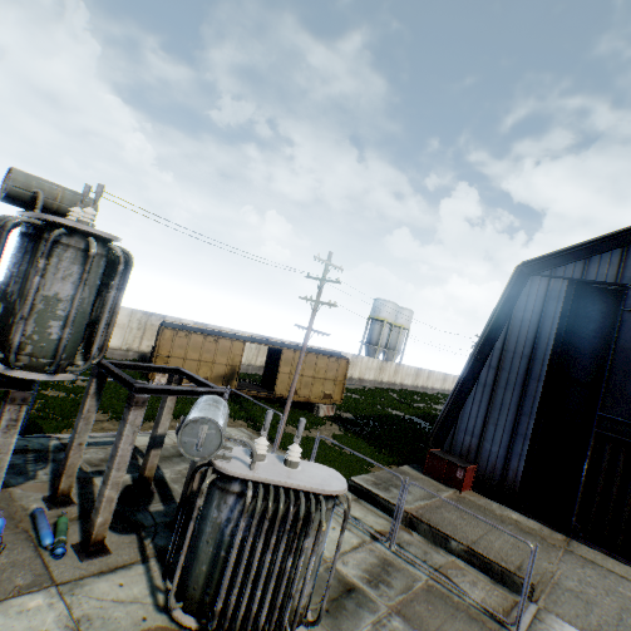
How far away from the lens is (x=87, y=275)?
7.28 metres

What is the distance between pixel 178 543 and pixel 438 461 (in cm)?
1246

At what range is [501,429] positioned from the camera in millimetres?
18622

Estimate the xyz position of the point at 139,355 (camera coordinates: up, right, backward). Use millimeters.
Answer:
(-2821, -12400, -29179)

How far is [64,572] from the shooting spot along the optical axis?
8.33m

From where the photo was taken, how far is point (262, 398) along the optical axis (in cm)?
2924

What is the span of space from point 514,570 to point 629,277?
12.5 metres

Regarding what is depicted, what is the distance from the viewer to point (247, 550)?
738 cm

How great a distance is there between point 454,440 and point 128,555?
15333 millimetres

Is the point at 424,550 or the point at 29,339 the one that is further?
the point at 424,550

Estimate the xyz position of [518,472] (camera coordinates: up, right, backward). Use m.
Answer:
(-6.99, 9.10, -17.86)

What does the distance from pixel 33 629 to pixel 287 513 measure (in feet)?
14.5

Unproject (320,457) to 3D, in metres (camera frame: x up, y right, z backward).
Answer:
(-6.68, 0.28, -19.28)

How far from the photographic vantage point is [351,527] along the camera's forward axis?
13.2 meters

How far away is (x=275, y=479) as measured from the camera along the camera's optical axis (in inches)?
309

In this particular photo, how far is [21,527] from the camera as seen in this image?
930 cm

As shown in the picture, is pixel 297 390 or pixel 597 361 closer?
pixel 597 361

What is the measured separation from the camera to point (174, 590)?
8255 mm

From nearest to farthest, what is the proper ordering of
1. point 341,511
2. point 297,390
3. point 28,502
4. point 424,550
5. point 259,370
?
point 28,502, point 424,550, point 341,511, point 297,390, point 259,370

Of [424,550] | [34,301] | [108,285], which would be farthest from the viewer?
[424,550]

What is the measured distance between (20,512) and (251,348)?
88.2 feet

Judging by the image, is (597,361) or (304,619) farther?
(597,361)

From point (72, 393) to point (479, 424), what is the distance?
19.2 m
